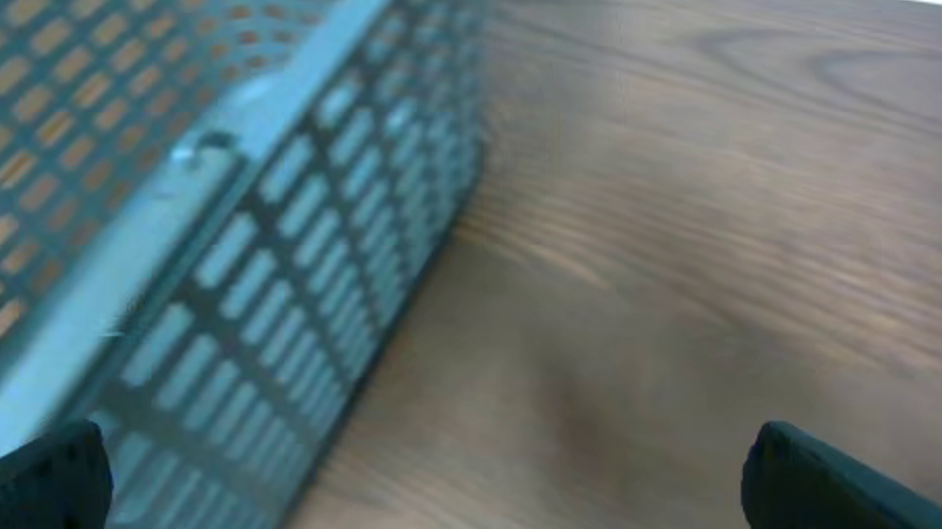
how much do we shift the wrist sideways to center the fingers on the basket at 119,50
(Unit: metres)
Close to 0.209 metres left.
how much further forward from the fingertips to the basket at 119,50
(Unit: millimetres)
394 millimetres or so.
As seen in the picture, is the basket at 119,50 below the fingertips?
No.
